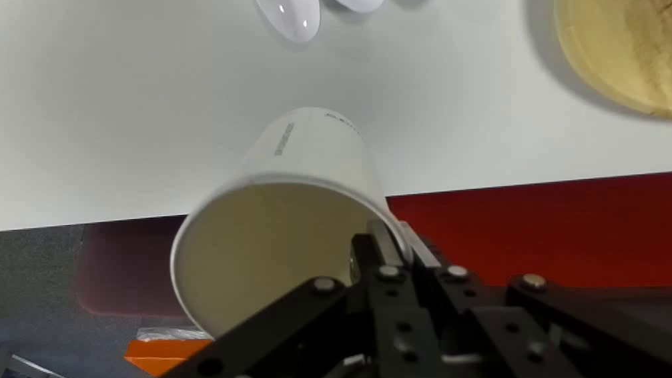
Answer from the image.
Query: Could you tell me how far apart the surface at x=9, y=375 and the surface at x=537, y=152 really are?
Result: 4.176 m.
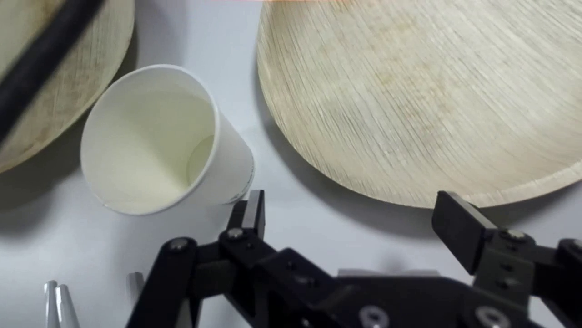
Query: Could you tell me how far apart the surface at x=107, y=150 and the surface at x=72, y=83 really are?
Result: 0.168 m.
